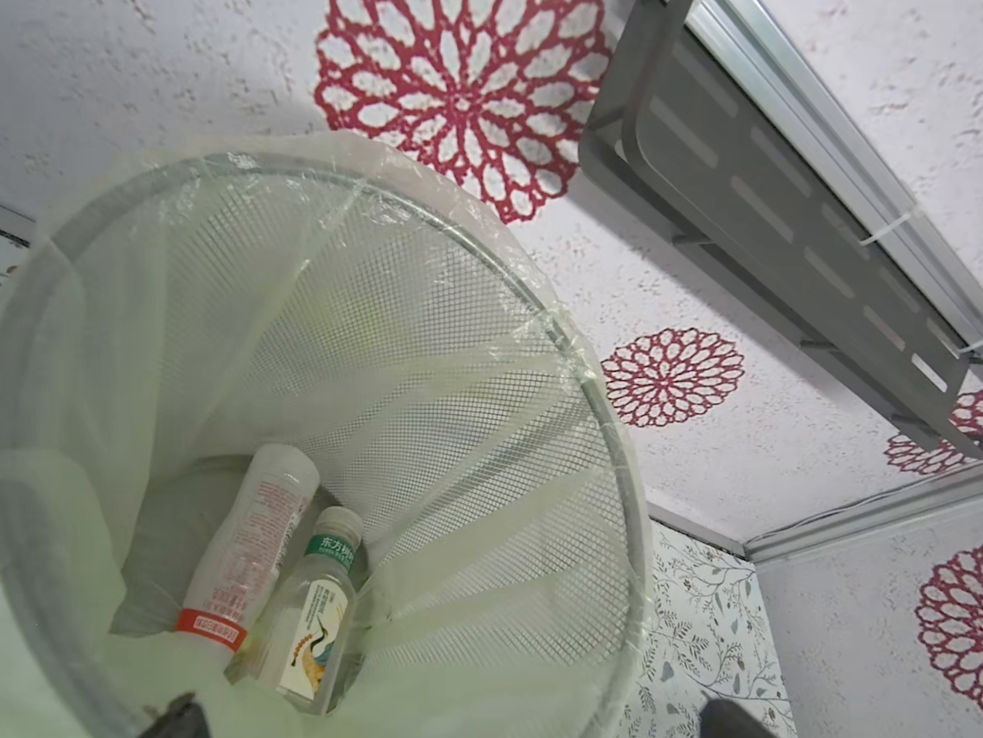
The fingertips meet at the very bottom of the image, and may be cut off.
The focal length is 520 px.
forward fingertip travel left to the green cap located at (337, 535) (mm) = 289
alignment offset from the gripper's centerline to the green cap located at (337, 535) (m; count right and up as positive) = [-0.110, -0.178]
